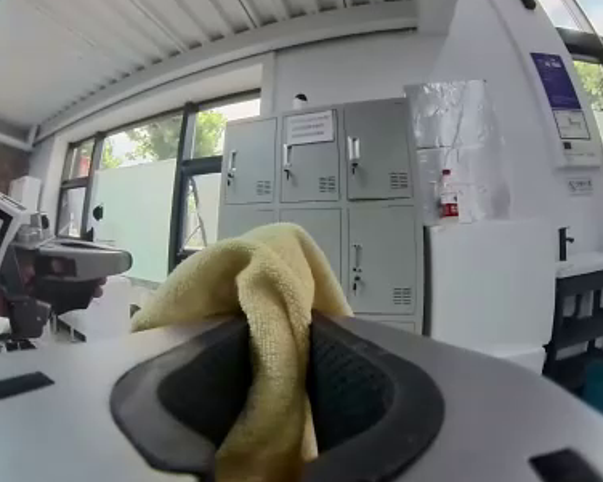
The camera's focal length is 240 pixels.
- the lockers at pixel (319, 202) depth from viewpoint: 101.6 centimetres.
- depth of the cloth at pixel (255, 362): 10.2 centimetres.
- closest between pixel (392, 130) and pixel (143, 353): Pixel (143, 353).
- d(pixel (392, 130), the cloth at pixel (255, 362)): 105.6 centimetres.
